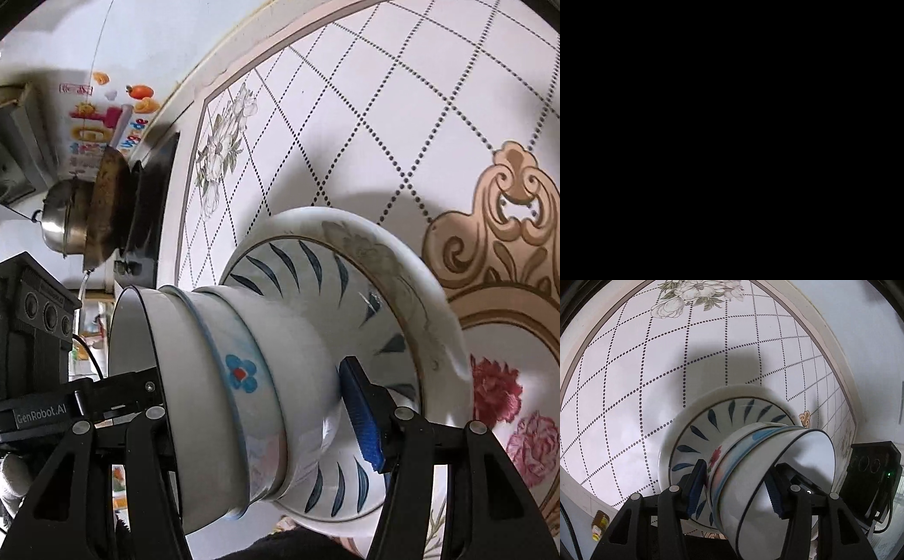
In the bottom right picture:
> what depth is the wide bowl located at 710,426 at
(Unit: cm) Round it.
16
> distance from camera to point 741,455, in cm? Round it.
9
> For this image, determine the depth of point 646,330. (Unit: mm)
141
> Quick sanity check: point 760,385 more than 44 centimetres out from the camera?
no
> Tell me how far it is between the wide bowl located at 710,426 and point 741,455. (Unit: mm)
75
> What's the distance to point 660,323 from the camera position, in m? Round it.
0.15
